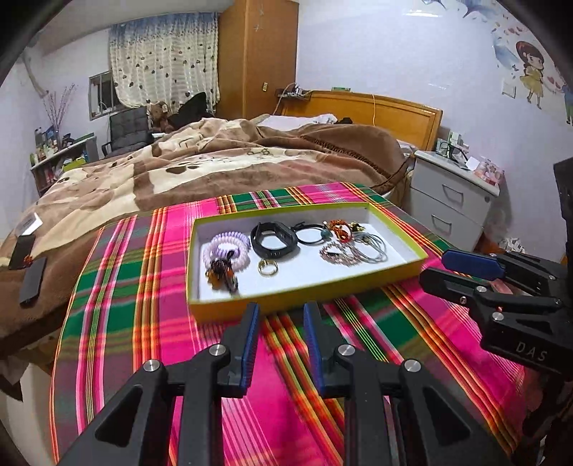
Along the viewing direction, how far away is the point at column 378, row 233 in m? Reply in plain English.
The distance between the lens and the point at column 378, row 233 is 0.333 m.
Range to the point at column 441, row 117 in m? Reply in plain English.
Measured from the camera, the point at column 441, row 117 is 0.822 m away.
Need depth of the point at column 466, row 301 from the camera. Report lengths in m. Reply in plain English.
The point at column 466, row 301 sits 0.095 m from the camera.
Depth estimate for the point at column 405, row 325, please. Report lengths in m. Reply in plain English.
The point at column 405, row 325 is at a depth of 0.197 m.
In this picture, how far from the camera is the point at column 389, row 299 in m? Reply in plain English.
From where the picture was taken, the point at column 389, row 299 is about 0.226 m away.
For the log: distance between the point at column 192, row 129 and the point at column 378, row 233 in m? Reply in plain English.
As the crow flies, the point at column 192, row 129 to the point at column 378, row 233 is 1.326 m.
